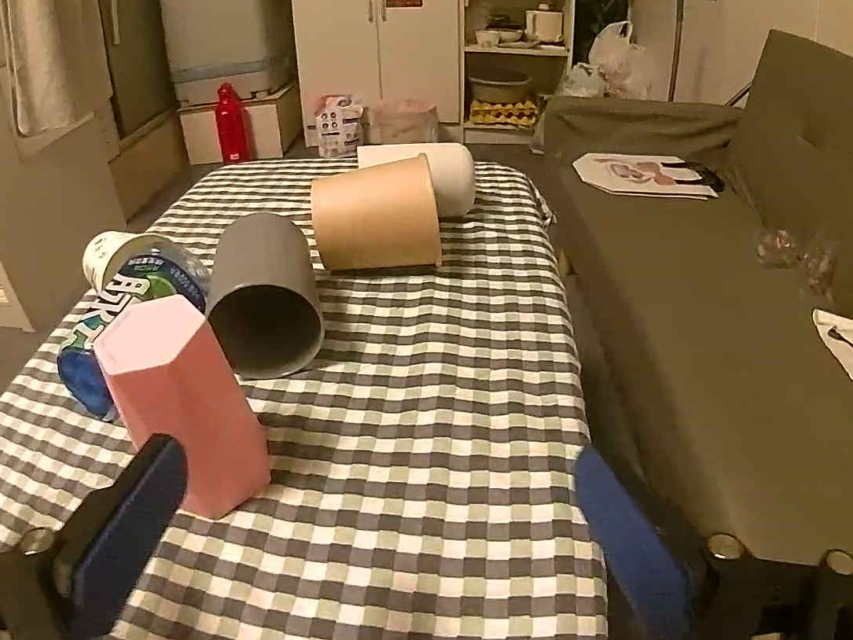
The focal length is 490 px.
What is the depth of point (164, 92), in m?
1.857
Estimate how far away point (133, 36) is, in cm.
155.0
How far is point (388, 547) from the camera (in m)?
0.198
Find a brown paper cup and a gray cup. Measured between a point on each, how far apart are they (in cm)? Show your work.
Brown paper cup: pixel (376, 215), depth ≈ 33.2 cm
Gray cup: pixel (266, 308), depth ≈ 33.1 cm
Offset across the image ≈ 9.9 cm
Depth offset = 33.2 - 33.1 = 0.1 cm
Total distance = sqrt(offset across the image^2 + depth offset^2) = sqrt(9.9^2 + 0.1^2) = 9.9 cm
